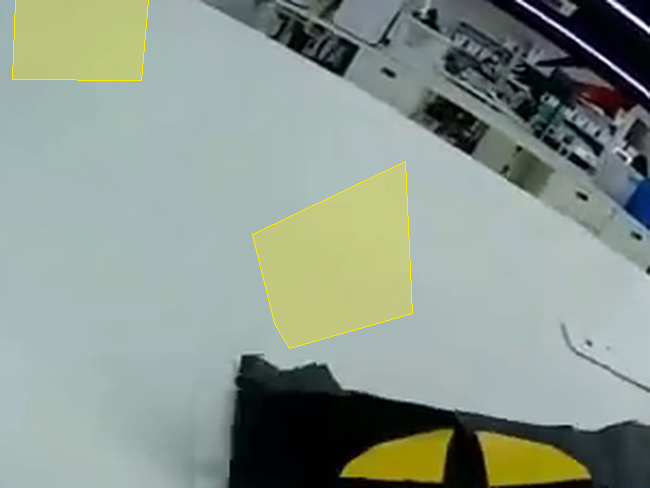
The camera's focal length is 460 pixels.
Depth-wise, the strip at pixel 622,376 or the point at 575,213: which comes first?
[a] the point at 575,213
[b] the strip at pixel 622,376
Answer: [b] the strip at pixel 622,376
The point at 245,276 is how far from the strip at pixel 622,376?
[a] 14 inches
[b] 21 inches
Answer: [a] 14 inches
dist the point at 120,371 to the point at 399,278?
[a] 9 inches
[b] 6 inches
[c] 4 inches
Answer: [a] 9 inches
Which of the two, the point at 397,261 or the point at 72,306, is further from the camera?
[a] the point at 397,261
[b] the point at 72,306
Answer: [a] the point at 397,261
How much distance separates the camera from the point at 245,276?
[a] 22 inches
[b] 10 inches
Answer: [b] 10 inches
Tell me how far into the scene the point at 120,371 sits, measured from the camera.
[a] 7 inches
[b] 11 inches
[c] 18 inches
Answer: [a] 7 inches
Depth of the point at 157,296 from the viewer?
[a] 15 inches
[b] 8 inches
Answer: [b] 8 inches
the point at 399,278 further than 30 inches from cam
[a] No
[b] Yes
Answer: [a] No
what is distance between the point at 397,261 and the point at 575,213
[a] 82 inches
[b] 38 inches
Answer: [a] 82 inches
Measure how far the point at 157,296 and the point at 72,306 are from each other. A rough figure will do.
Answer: 2 inches.
